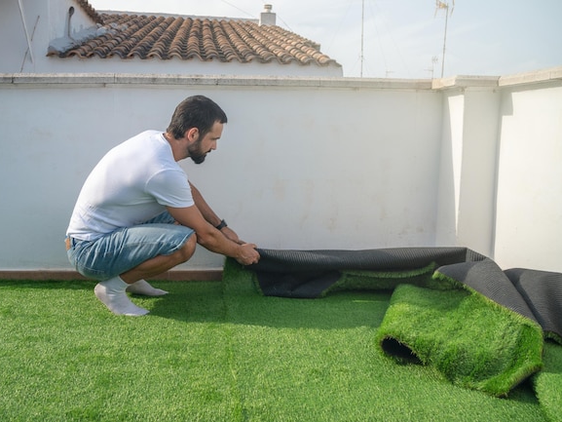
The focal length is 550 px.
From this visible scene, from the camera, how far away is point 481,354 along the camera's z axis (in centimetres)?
262

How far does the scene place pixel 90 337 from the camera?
306 centimetres

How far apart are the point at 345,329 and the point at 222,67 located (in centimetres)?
692

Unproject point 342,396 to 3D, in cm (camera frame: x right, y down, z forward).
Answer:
(27, 82, 247)

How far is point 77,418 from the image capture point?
7.28 feet

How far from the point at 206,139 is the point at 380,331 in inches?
63.1

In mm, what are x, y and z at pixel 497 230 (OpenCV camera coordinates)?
(1630, 147, 4189)

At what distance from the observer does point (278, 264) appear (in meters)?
3.93

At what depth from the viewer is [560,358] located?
2.88m

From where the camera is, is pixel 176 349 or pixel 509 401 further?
pixel 176 349

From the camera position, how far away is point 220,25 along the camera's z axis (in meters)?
13.5

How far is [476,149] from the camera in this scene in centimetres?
418

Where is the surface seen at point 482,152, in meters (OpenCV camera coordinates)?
(1.52, -0.44, 4.19)

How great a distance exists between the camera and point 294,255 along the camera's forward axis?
3936mm

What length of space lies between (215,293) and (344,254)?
0.98 m

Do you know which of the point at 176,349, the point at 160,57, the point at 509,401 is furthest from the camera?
the point at 160,57

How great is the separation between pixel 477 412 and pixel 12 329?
8.25ft

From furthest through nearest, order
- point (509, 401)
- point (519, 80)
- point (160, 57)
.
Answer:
point (160, 57), point (519, 80), point (509, 401)

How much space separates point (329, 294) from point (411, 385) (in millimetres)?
1388

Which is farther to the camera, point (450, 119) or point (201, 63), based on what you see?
point (201, 63)

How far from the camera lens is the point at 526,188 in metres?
3.88

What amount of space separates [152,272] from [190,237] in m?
0.34

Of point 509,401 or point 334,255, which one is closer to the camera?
point 509,401
